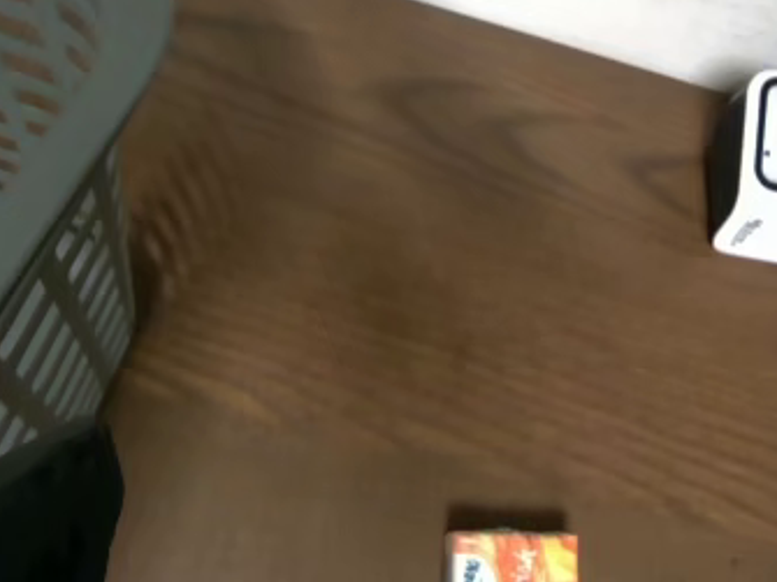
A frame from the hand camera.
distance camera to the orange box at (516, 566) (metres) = 0.406
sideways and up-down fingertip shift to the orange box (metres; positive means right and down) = (+0.025, +0.288)
